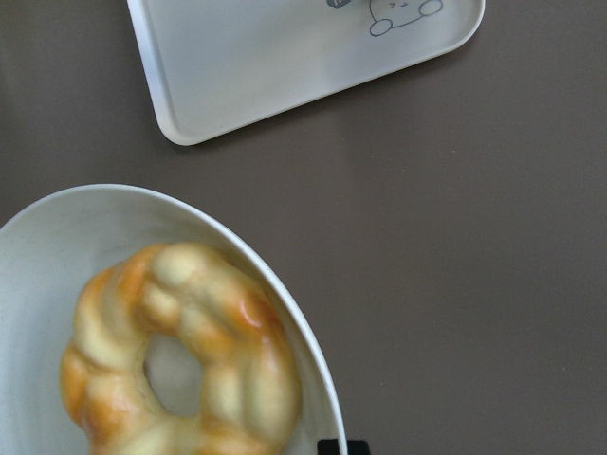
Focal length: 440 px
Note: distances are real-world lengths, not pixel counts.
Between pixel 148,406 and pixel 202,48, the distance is 34 cm.
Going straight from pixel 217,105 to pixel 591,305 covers 36 cm.
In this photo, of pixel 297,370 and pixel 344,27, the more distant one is pixel 344,27.
